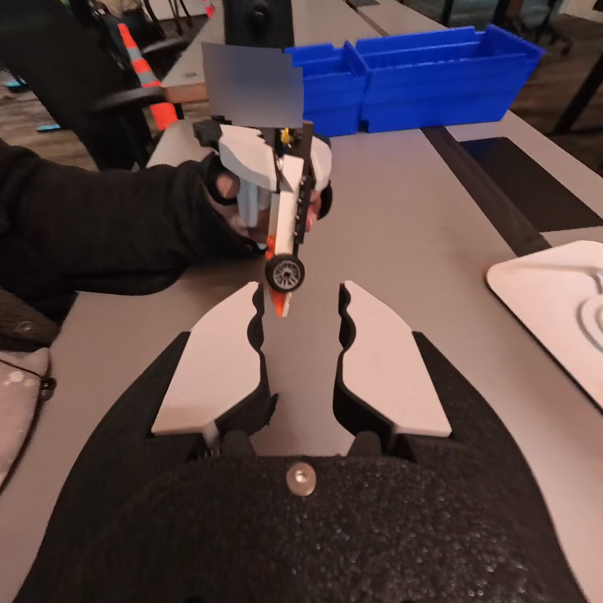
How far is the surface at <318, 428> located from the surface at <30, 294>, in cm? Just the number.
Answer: 34.8
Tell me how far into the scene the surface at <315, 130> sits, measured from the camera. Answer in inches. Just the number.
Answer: 20.0
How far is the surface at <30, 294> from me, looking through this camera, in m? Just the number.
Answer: 0.286
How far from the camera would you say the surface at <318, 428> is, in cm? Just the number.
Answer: 21.9
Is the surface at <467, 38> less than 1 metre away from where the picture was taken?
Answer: yep
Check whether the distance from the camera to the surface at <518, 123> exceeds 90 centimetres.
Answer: nope
